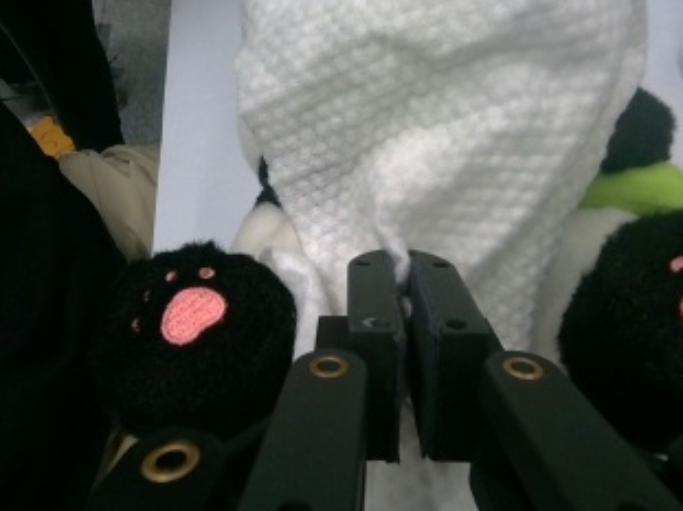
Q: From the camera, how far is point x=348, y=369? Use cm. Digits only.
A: 6.9
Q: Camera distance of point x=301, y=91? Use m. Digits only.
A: 0.110
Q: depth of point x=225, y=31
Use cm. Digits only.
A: 32.4
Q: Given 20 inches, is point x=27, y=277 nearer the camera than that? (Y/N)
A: Y
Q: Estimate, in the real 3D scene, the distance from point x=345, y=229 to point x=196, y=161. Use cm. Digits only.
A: 18.2
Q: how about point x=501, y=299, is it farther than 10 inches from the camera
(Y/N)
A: N
